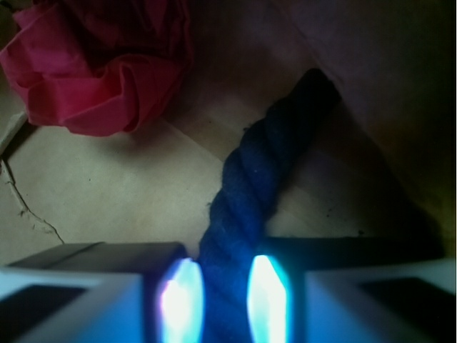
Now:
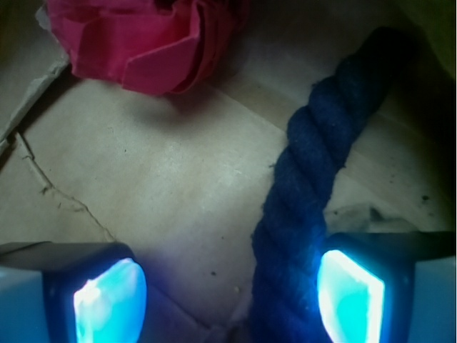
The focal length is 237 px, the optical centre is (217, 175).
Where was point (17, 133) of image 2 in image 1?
[2, 161]
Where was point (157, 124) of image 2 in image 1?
[117, 156]
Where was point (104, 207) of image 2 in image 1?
[70, 230]
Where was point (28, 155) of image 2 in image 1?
[9, 180]
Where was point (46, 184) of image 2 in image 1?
[23, 208]
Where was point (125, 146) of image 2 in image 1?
[89, 176]
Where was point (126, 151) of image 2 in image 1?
[89, 180]
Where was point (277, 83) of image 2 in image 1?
[225, 120]
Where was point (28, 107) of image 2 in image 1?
[11, 137]
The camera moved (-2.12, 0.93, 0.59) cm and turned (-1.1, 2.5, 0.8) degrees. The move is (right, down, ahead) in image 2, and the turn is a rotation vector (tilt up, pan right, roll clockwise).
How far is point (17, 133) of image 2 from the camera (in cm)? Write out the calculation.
Match in image 1: (2, 161)
Lens distortion: too large to triangulate
Depth by eye ≈ 8.7 cm
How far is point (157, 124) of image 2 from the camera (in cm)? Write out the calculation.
Match in image 1: (117, 156)
Lens distortion: small
Without the rotation = (117, 156) rotated by (1.1, -2.5, -0.8) degrees = (104, 152)
Shift in x = 104 - 157 = -53 px
Pixels from centre = 104 - 217 = -113 px
Depth = (focal length × move right - pixels from centre × move ahead) / shift = (237 × (-2.12) - (-113) × 0.59) / (-53) = (-502.44 - (-66.67)) / (-53) = -435.77 / (-53) = 8.2 cm
